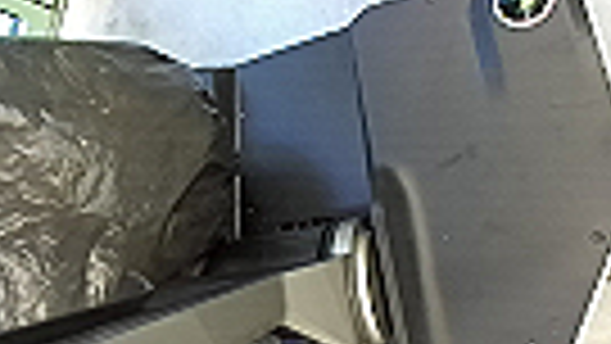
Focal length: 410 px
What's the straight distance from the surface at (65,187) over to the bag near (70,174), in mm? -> 9 mm.
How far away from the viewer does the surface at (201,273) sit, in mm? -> 379 mm.
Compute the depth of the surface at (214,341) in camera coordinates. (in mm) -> 198 mm.
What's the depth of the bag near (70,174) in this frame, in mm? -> 276 mm.
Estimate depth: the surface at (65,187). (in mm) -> 273 mm.
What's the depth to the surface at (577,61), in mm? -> 359 mm.
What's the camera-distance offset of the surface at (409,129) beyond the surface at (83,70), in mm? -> 109 mm.
